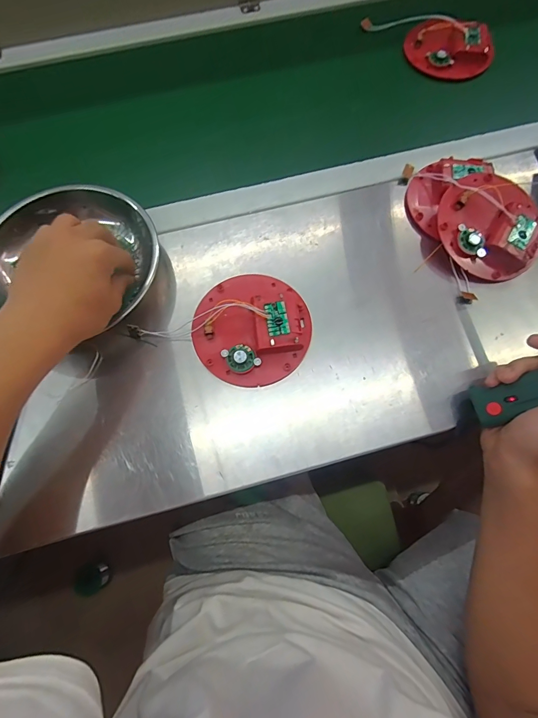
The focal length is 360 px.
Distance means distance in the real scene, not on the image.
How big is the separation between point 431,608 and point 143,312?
0.486 meters

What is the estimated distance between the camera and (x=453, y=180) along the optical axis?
409 mm

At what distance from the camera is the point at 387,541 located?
566 mm

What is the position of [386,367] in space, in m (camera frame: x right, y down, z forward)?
(0.121, 0.008, 0.373)

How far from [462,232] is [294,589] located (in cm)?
42.7

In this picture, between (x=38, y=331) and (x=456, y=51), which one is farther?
(x=456, y=51)

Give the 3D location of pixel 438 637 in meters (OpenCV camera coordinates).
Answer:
(0.185, 0.305, 0.397)

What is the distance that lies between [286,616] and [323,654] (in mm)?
47

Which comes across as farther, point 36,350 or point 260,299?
point 260,299

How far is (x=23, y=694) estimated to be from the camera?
0.203 metres

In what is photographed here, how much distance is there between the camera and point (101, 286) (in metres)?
0.316

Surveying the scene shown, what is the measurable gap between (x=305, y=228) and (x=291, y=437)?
0.795 feet

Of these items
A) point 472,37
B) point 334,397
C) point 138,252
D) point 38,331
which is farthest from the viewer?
point 472,37

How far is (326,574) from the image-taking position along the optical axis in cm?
42.3

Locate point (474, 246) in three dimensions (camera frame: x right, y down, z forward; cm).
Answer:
(22.0, -12.1, 39.0)

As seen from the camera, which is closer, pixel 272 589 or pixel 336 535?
pixel 272 589

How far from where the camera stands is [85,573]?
0.912m

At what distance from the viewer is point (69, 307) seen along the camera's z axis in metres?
0.289

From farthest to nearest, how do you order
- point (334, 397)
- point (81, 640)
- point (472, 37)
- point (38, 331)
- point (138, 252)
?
point (81, 640)
point (472, 37)
point (138, 252)
point (334, 397)
point (38, 331)

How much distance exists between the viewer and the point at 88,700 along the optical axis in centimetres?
22.2

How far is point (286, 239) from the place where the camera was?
1.384 ft

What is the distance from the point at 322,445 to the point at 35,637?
917 millimetres

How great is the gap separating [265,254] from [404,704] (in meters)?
0.431
